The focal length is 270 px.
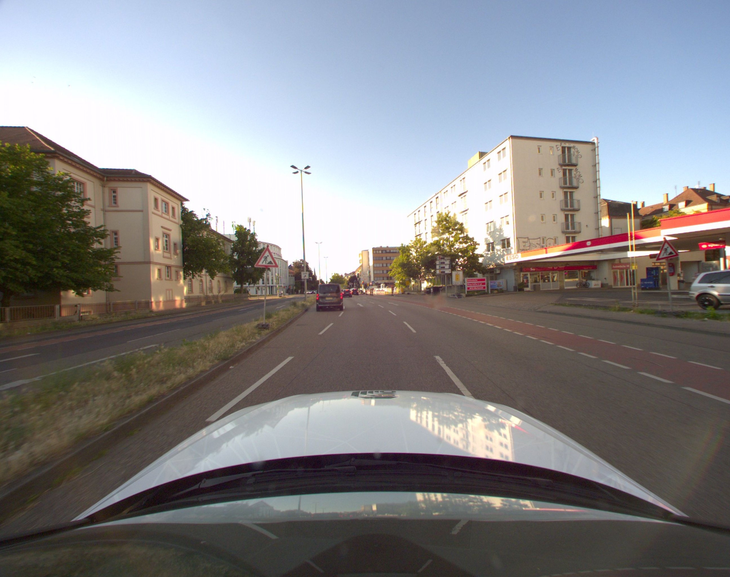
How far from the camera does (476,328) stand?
967 cm

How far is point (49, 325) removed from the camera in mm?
15047

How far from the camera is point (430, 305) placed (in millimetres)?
21852

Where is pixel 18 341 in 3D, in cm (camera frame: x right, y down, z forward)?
(-1498, 229, 1163)

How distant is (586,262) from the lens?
1348 inches

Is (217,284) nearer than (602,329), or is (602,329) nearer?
(602,329)

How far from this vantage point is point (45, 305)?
21.2 meters

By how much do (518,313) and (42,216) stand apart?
28321 millimetres

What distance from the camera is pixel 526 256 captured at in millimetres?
28797

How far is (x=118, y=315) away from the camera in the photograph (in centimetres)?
2241

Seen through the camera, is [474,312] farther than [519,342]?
Yes

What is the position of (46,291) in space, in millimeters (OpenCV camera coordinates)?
(-22830, 314, 19238)

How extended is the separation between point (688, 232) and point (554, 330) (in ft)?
45.0

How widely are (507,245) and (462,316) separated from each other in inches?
973

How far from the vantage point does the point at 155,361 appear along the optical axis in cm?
500

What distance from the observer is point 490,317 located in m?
12.6

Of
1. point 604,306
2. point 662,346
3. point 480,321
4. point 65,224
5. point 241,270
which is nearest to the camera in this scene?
point 662,346

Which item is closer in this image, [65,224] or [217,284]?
[65,224]

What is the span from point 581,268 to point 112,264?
51.1m

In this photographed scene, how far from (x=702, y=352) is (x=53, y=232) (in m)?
28.5

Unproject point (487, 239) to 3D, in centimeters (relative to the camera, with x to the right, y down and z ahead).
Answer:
(1615, -640, 3752)

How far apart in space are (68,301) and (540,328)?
32.5 m

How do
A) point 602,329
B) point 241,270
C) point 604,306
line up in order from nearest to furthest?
point 602,329 → point 604,306 → point 241,270
